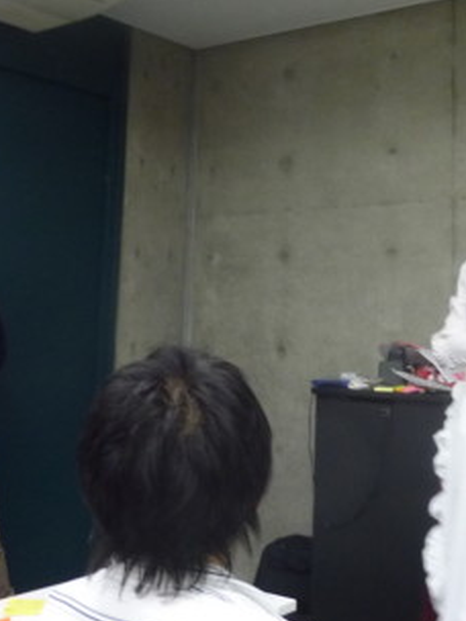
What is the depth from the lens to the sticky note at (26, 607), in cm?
182.3
